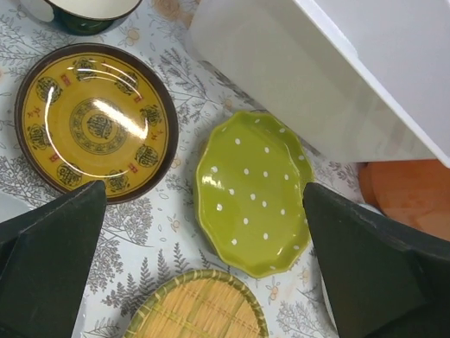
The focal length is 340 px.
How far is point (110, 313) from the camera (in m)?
0.300
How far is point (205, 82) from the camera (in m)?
0.409
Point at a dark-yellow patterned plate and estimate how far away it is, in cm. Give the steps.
Pixel: (96, 117)
Edge pixels: (16, 101), (177, 141)
Size in pixels = √((177 − 16)² + (141 − 101)²) = 166 px
Physical size ≈ 14.9 cm
Depth = focal length × physical size ÷ size in pixels = 340 × 14.9 ÷ 166 = 30.5 cm
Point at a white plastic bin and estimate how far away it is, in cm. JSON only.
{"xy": [297, 20], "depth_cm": 27.2}
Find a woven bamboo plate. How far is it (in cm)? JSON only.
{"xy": [205, 309], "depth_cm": 34.2}
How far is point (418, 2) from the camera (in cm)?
49.0
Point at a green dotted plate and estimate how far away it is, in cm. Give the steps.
Pixel: (253, 175)
Edge pixels: (248, 274), (259, 113)
Size in pixels = √((259 − 248)² + (274 − 113)²) = 161 px
Physical size ≈ 18.9 cm
Depth = focal length × physical size ÷ size in pixels = 340 × 18.9 ÷ 161 = 39.9 cm
